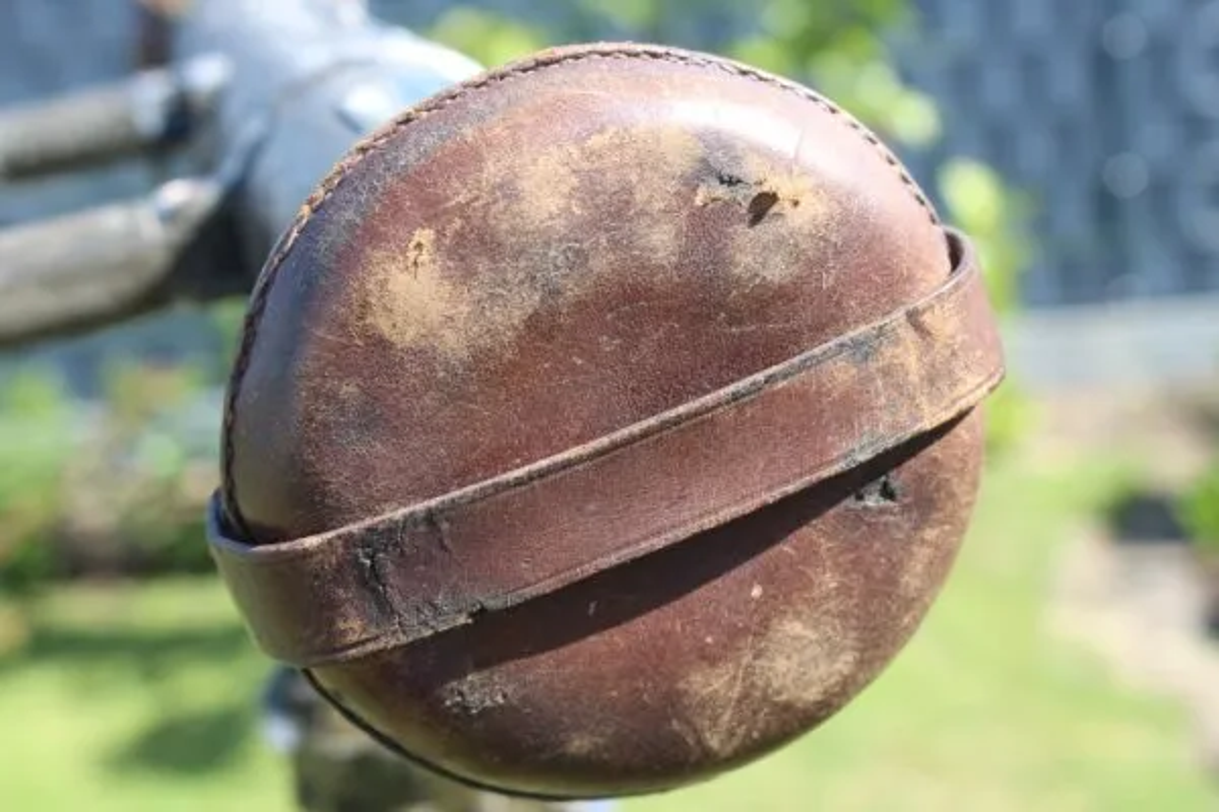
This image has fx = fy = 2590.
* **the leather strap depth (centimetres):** 39
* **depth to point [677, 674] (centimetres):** 40
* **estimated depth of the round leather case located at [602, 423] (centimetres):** 39
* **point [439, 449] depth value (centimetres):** 39
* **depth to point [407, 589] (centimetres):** 39
